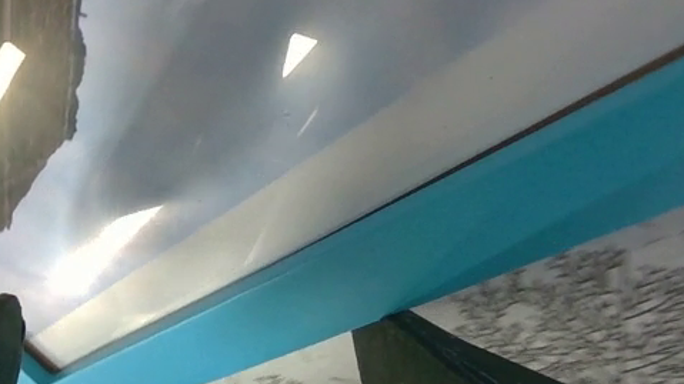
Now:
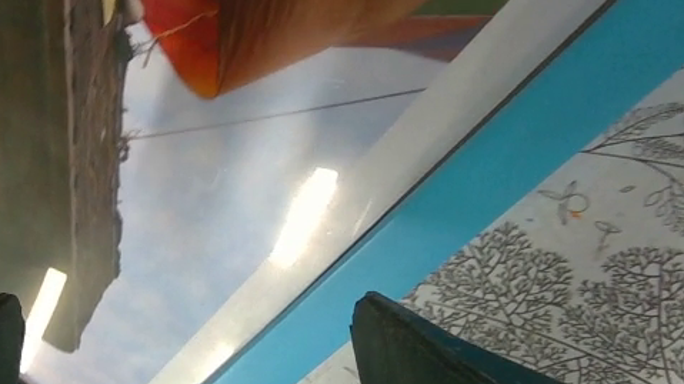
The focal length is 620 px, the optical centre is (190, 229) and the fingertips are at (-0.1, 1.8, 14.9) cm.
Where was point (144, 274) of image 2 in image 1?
[113, 140]
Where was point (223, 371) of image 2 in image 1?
[202, 308]
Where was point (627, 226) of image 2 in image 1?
out of view
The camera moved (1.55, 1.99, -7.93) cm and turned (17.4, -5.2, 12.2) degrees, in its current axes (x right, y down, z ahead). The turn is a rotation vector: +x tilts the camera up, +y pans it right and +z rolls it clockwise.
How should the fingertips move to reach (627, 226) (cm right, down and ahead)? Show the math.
Match in image 1: out of view, so can't triangulate
Estimated depth ≈ 16.9 cm
Right of the camera ≈ 12.1 cm
Down from the camera ≈ -0.1 cm
Offset = (right, down, depth) - fingertips = (12.1, -0.1, 16.9) - (-0.1, 1.8, 14.9) = (12.2, -1.9, 2.0) cm
Would closing now pinch that exact spot? no
